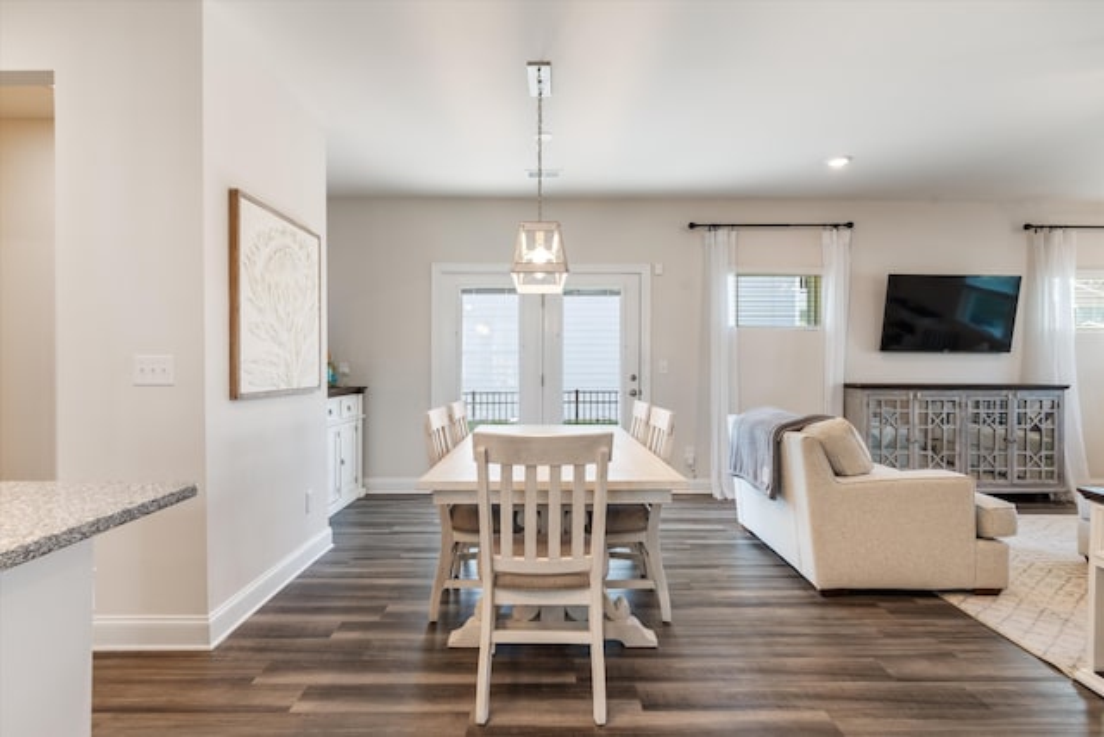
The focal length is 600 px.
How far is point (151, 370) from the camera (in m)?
2.381
